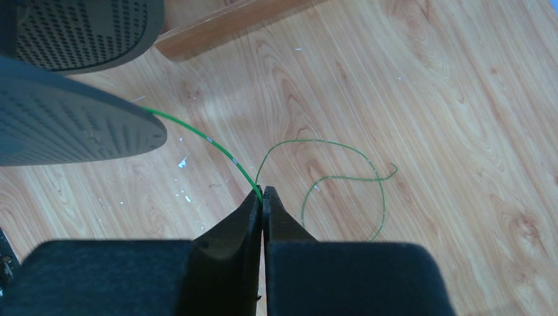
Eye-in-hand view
In three-dimensional space, how far apart are the spot at (x=402, y=33) and the spot at (x=185, y=180)? (in centimetres) 31.2 centimetres
what depth is the spot at (x=185, y=180) at
(in centimetres) 33.3 centimetres
Based on this photo, what's the distance between the spot at (x=424, y=209) and the spot at (x=347, y=228)? (in centimetres) 9.4 centimetres
